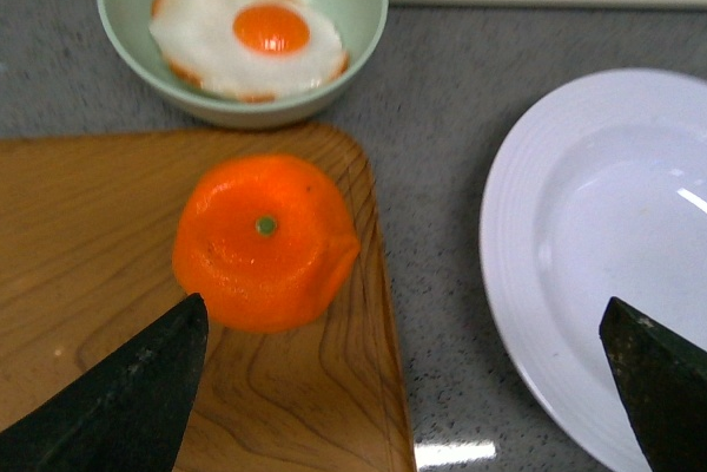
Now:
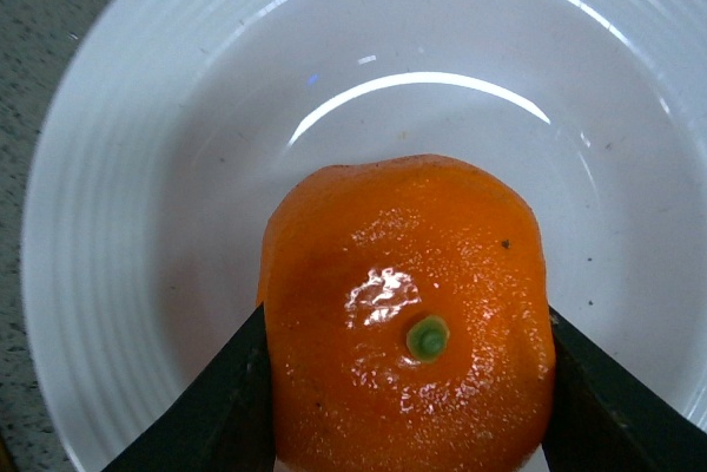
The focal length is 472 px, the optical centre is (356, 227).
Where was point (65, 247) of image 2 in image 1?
[505, 188]
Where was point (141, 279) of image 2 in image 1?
[530, 218]
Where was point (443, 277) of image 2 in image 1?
moved
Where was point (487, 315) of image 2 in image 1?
moved
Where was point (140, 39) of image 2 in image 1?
[556, 109]
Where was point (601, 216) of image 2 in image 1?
out of view
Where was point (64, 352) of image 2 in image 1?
[495, 236]
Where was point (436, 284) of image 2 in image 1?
moved
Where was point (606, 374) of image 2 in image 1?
on the gripper
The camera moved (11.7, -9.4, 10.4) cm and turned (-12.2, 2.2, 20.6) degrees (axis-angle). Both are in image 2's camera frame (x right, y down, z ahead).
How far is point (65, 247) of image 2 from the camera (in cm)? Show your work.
Match in image 1: (505, 188)
Lens distortion: small
Without the rotation = (505, 188) rotated by (12.2, -2.2, -20.6) degrees = (450, 37)
Disparity in x = 450 − 65 = 385 px
Pixels from centre = 450 − 356 = 94 px
Depth = (focal length × move right − pixels from centre × move ahead) / disparity = (472 × 11.7 − 94 × 10.4) / 385 = (5522.4 − 977.6) / 385 = 4544.8 / 385 = 11.8 cm
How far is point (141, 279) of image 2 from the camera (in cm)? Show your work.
Match in image 1: (530, 218)
Lens distortion: small
Without the rotation = (530, 218) rotated by (12.2, -2.2, -20.6) degrees = (484, 58)
Disparity in x = 484 − 141 = 343 px
Pixels from centre = 484 − 356 = 128 px
Depth = (focal length × move right − pixels from centre × move ahead) / disparity = (472 × 11.7 − 128 × 10.4) / 343 = (5522.4 − 1331.2) / 343 = 4191.2 / 343 = 12.2 cm
